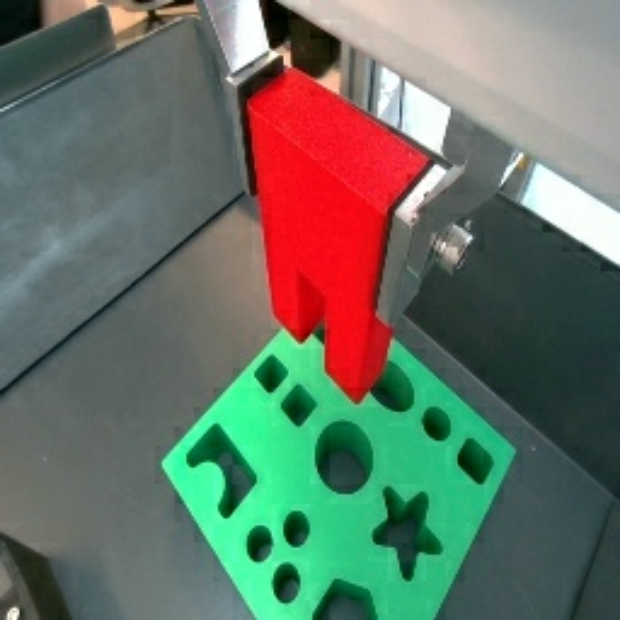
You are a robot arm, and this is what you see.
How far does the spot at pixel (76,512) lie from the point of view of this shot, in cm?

roughly 37.9 cm

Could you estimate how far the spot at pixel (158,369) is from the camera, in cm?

roughly 45.8 cm

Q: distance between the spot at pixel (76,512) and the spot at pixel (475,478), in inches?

roughly 15.8 in

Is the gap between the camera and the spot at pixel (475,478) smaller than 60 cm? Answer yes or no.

yes

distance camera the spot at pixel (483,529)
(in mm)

roughly 362 mm

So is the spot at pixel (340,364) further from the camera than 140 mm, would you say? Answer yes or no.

yes

